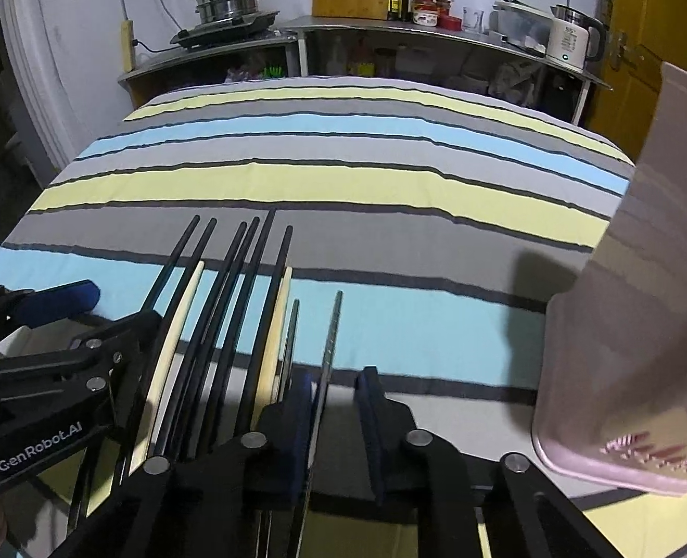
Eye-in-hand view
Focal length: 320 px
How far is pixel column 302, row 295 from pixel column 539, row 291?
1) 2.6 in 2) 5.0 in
2
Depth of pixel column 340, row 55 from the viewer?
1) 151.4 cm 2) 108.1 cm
2
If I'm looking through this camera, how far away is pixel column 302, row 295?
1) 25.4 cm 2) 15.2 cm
2
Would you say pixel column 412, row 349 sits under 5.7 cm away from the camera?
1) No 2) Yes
1
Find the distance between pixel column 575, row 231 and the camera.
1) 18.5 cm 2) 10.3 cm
1
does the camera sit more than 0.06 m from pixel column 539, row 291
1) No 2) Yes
2
